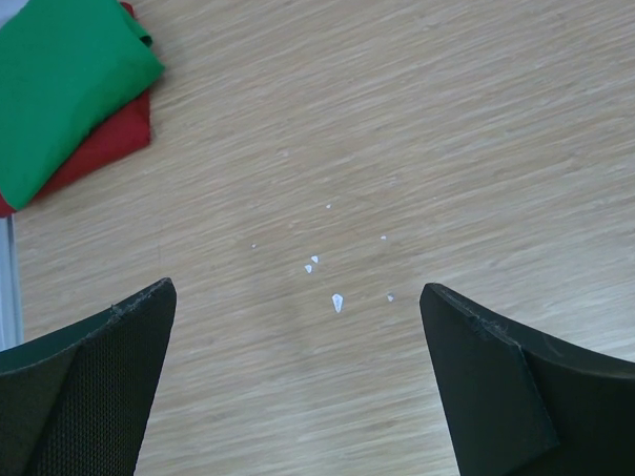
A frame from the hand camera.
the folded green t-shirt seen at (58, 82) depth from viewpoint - 42 cm
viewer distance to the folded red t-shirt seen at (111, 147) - 43 cm
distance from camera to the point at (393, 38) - 41 cm
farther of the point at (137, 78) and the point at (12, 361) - The point at (137, 78)
